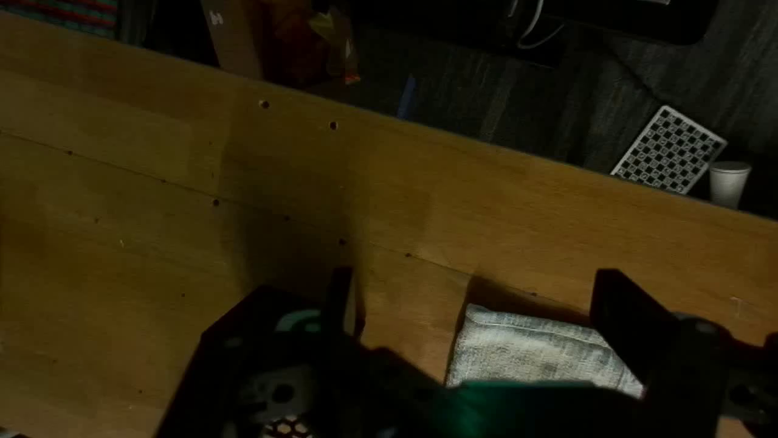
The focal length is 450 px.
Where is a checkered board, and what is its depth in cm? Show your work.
Pixel: (668, 151)
Opposite edges: (638, 135), (698, 181)
Size in the image = √((698 − 638)² + (181 − 135)²) = 76 px
Actual size ≈ 20.3 cm
Depth = focal length × actual size ÷ size in the image = 450 × 20.3 ÷ 76 = 120.2 cm
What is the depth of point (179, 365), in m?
0.60
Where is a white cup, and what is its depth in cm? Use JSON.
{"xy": [729, 182], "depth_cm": 112.1}
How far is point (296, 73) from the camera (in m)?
1.11
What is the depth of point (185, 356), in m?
0.59
